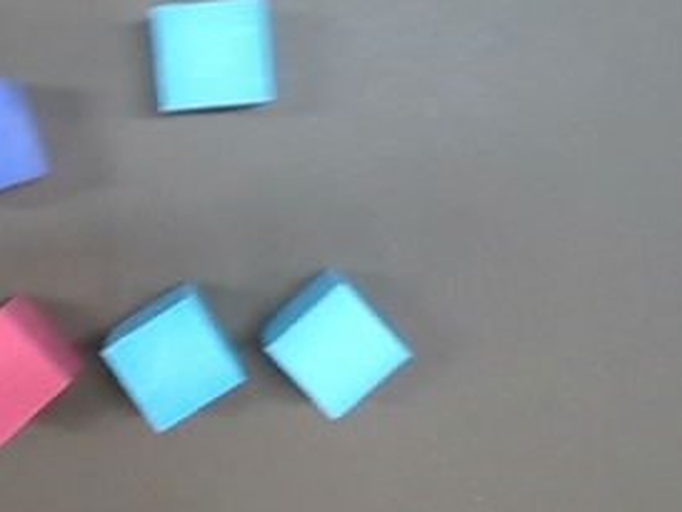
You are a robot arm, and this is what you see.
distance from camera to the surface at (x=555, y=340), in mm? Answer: Roughly 648mm.
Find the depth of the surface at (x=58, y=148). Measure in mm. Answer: Roughly 592mm.
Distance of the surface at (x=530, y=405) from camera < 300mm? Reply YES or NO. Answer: NO.
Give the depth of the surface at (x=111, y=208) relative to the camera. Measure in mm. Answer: Roughly 601mm.
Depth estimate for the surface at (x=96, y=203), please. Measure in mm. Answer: Roughly 600mm.
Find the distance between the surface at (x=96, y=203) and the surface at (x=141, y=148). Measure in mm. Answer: Roughly 45mm.
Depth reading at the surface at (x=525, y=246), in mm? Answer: Roughly 636mm.
